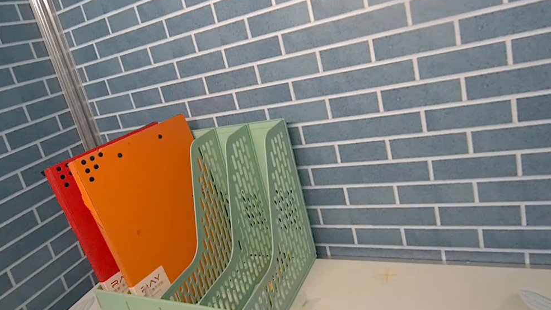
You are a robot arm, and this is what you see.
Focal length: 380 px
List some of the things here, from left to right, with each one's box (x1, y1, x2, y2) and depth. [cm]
red folder: [44, 129, 142, 282]; 68.4 cm
orange folder: [69, 115, 197, 292]; 68.5 cm

